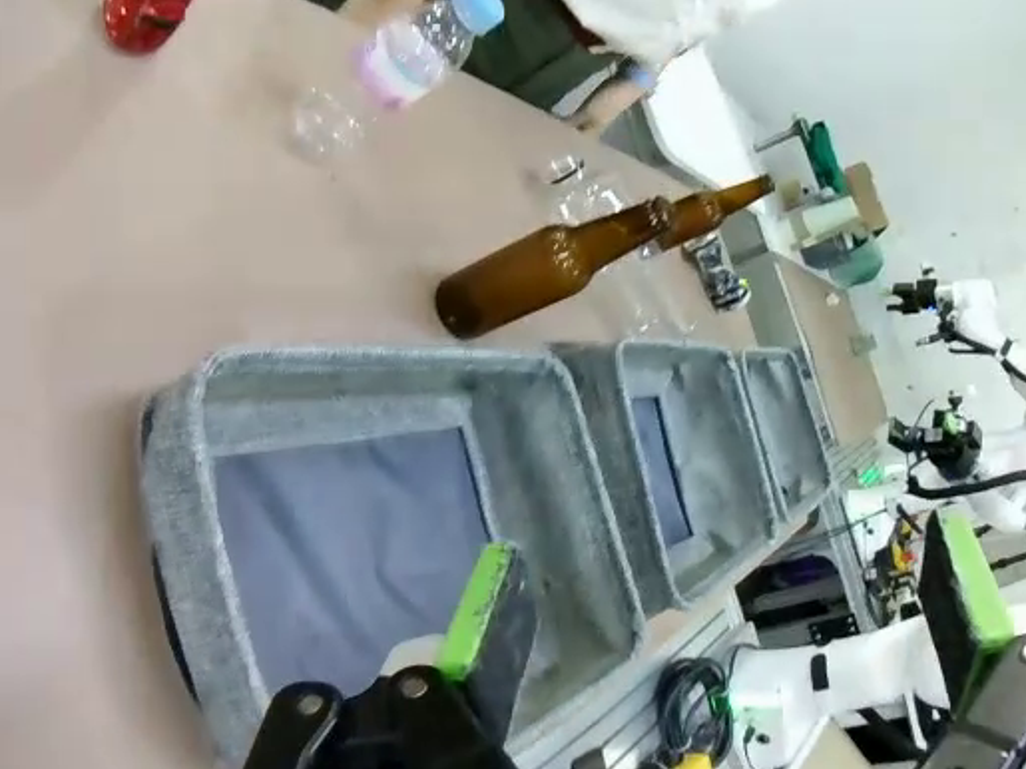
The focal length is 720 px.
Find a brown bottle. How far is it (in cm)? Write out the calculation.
Location: (544, 267)
Endpoints: (540, 230), (571, 294)
Span in the image = sqrt((571 - 540)^2 + (294 - 230)^2) = 71 px
Real span ≈ 5.0 cm
Depth = focal length * real span / span in the image = 720 * 5.0 / 71 = 50.7 cm
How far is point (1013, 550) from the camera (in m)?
2.197
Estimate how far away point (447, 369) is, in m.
0.455
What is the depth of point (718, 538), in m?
0.774
